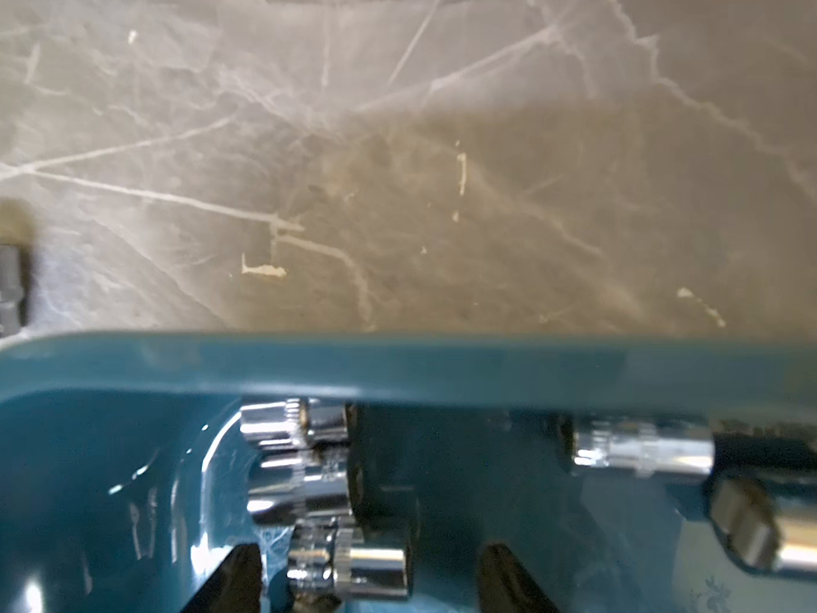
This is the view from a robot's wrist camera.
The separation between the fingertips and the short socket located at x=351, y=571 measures 5 millimetres.
